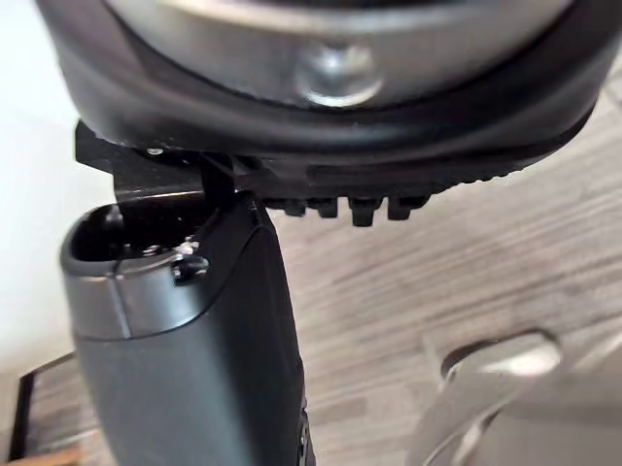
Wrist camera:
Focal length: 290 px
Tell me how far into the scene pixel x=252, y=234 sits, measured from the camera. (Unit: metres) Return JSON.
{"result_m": 0.066}
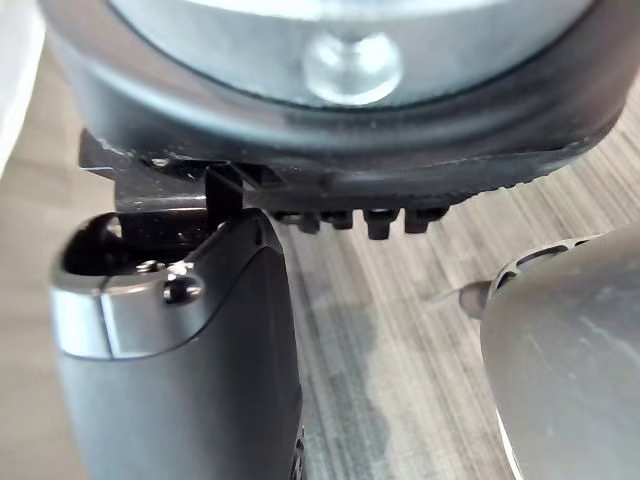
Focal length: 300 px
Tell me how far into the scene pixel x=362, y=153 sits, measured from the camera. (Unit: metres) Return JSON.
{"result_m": 0.056}
